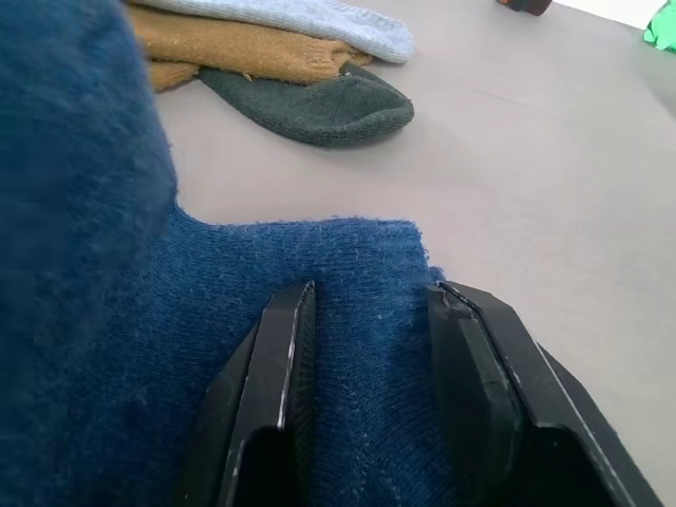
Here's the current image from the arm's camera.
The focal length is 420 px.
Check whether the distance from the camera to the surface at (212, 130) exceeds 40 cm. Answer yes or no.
No.
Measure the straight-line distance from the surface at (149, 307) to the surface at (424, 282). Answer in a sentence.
The distance of the surface at (149, 307) from the surface at (424, 282) is about 6.4 cm.
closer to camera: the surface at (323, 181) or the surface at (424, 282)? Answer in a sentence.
Of the surface at (323, 181) and the surface at (424, 282), nearest the camera position is the surface at (424, 282).
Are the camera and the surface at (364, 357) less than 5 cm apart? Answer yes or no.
No.
